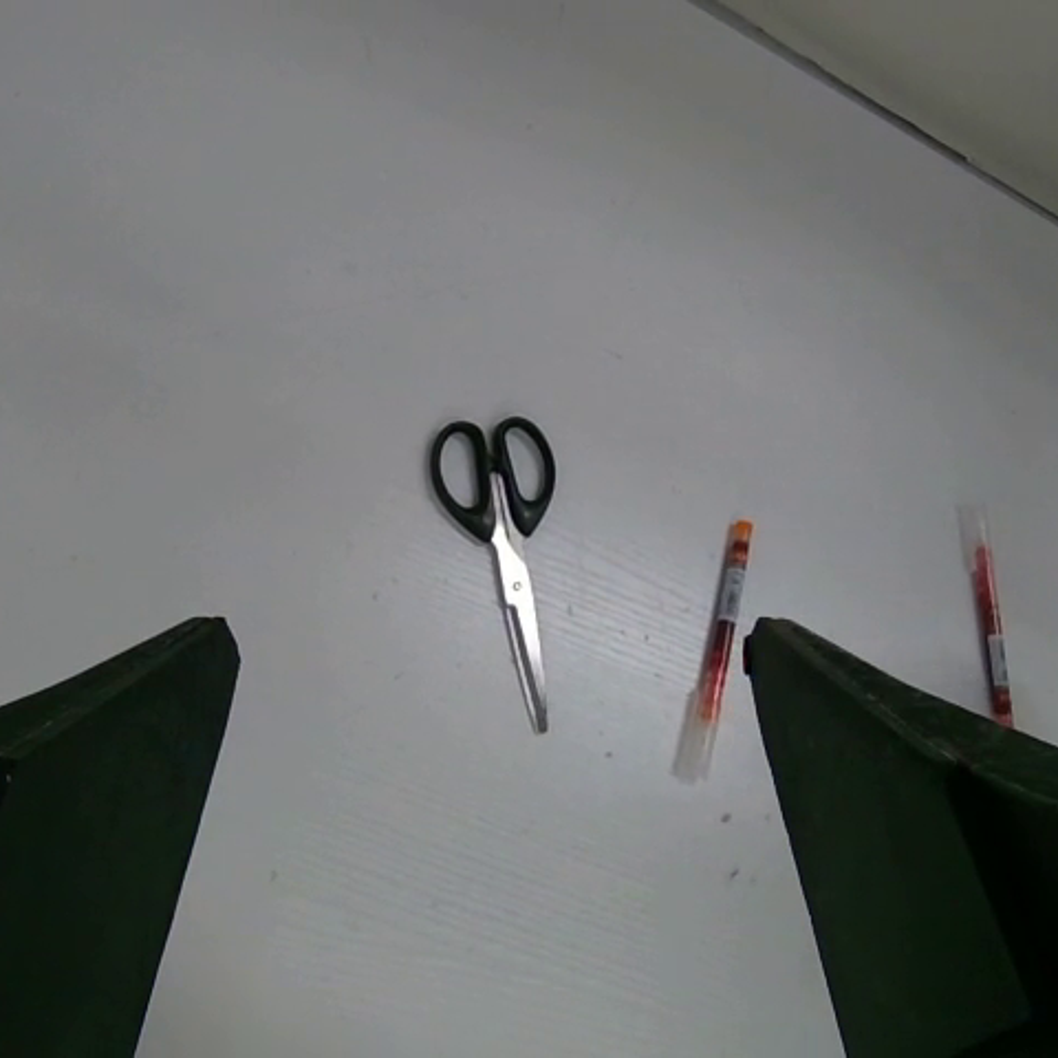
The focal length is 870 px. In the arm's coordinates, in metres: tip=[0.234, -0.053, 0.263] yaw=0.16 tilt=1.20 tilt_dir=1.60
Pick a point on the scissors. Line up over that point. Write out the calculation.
Scissors: at (501, 516)
Spot straight below the gripper: (333, 736)
Offset right in the image ≈ 0.075 m
Offset up in the image ≈ 0.107 m
Image right, in the arm's axes = (cos(yaw), sin(yaw)) = (cos(0.16), sin(0.16)) = (0.987, 0.159)
Image up, in the arm's axes = (-sin(yaw), cos(yaw)) = (-0.159, 0.987)
Move = offset right * image right + offset up * image up = 0.075 * (0.987, 0.159) + 0.107 * (-0.159, 0.987) = (0.057, 0.118) m
Target = tip + move = (0.234, -0.053) + (0.057, 0.118) = (0.291, 0.065) m
Length of the move = sqrt(0.057^2 + 0.118^2) = 0.131 m
Lined up before the move (within 0.02 m)? 0.131 >= 0.02, so no
